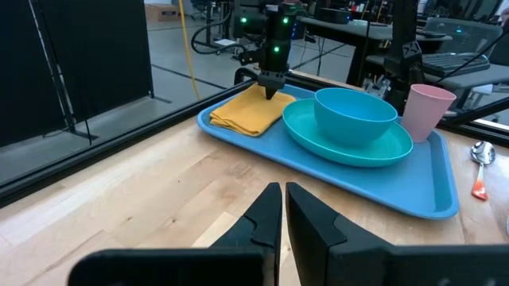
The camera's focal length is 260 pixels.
> the bowl at (342,117) broader than 5 cm
(yes/no)
Yes.
> What's the depth to the bowl at (342,117) (centimetres)? Use a full sentence.
The bowl at (342,117) is at a depth of 42 cm.
> If I'm looking through this camera, how far away is the tray at (410,186) (centimetres)? Use a full sentence.
The camera's distance to the tray at (410,186) comes out to 41 cm.
